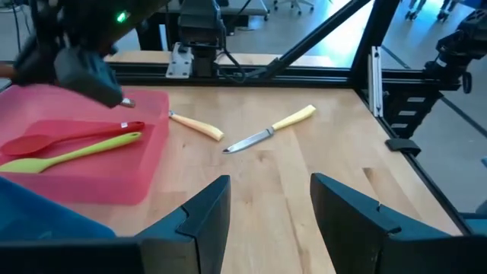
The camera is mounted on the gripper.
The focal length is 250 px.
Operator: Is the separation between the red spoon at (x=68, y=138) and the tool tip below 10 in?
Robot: no
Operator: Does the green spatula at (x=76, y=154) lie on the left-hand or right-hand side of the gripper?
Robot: Should be left.
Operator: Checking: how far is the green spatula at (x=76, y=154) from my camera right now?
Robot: Roughly 14.6 in.
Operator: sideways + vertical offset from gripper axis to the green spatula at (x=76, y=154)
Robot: The gripper should go 10.6 in to the left and 3.6 in down.
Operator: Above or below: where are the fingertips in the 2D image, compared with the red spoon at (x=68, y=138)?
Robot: The fingertips appear below the red spoon at (x=68, y=138) in the 2D image.
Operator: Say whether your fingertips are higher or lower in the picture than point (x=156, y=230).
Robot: The fingertips are higher in the picture.
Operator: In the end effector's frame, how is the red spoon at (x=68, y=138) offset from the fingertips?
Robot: The TCP reaches the red spoon at (x=68, y=138) after a tool-frame translation of 11.7 in to the left, 3.1 in down and 10.8 in forward.
